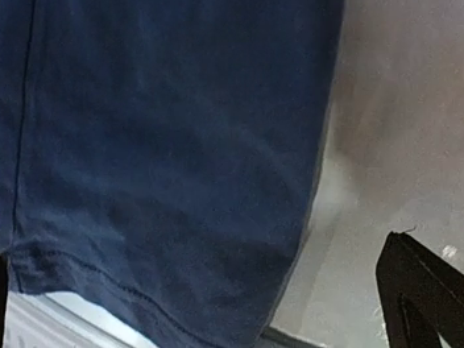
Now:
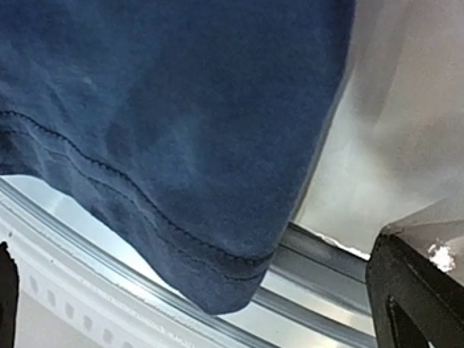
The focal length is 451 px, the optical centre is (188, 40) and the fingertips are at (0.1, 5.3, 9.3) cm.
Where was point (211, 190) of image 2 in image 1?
[213, 312]
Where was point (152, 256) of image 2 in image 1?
out of view
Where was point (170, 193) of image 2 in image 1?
[185, 312]
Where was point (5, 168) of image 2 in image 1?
[50, 288]
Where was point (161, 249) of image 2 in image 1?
[176, 345]
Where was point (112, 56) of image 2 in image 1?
[143, 229]
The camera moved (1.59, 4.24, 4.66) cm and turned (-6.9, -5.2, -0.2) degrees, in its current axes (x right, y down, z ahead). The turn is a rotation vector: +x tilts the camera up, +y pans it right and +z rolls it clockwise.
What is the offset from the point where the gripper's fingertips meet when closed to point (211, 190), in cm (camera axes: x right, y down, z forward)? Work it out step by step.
Same point in image 1: (213, 312)
Lens distortion: too large to triangulate
Depth ≈ 9.8 cm
Right of the camera = (x − centre x) × depth ÷ focal length = (211 − 188) × 9.8 ÷ 451 = 0.5 cm
Down from the camera = (y − centre y) × depth ÷ focal length = (190 − 40) × 9.8 ÷ 451 = 3.3 cm
From the fingertips = (right, down, depth) − fingertips = (0.5, 3.3, 9.8) − (0.1, 5.3, 9.3) = (0.4, -2.0, 0.5) cm
Between the fingers? maybe
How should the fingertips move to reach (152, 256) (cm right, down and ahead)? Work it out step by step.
Same point in image 1: out of view, so can't triangulate
Depth ≈ 11.5 cm
Right of the camera ≈ -1.0 cm
Down from the camera ≈ 6.0 cm
From the fingertips = (right, down, depth) − fingertips = (-1.0, 6.0, 11.5) − (0.1, 5.3, 9.3) = (-1.1, 0.7, 2.2) cm
Between the fingers? no
